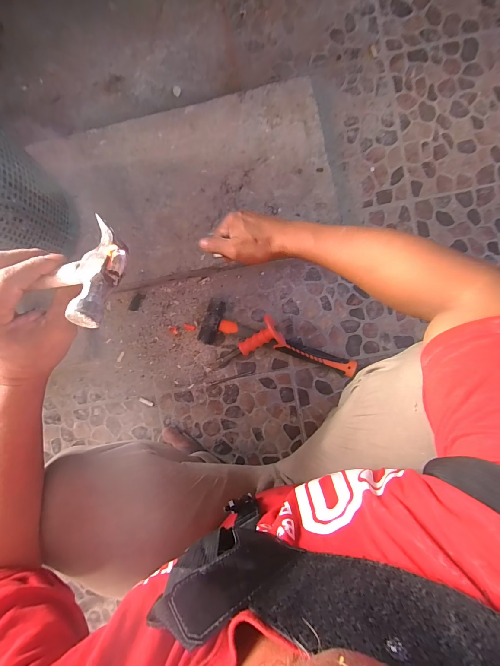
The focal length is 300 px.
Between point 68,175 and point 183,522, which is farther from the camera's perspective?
point 68,175

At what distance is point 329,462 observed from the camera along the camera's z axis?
0.385 meters

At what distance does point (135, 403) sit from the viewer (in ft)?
2.294

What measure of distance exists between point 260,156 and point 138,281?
0.370m

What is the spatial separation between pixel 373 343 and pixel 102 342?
2.094ft

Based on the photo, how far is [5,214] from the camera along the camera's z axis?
0.450 m

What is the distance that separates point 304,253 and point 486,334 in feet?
0.713

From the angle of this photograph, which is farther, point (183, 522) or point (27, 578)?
point (183, 522)

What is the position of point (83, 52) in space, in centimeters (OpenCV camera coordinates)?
(-38.6, -64.8, 70.1)

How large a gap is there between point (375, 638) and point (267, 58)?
0.945 metres

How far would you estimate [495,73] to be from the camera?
65.2 centimetres

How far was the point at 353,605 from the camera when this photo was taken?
6.82 inches

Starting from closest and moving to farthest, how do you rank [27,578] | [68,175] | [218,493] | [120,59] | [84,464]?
[27,578], [84,464], [218,493], [68,175], [120,59]

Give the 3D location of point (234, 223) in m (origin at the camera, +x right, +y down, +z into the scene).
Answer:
(-0.023, -0.153, 0.418)

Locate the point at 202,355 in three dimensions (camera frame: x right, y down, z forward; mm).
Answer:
(-114, 55, 696)

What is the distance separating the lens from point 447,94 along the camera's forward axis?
2.174 feet

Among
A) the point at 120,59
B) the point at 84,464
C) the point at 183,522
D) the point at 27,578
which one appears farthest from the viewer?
the point at 120,59

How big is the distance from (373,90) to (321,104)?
4.62 inches

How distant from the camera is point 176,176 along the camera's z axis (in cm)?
63.6

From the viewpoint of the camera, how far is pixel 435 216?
0.671 meters

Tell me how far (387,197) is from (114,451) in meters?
0.729

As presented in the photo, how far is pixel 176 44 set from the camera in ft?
2.299

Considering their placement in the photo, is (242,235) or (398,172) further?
(398,172)
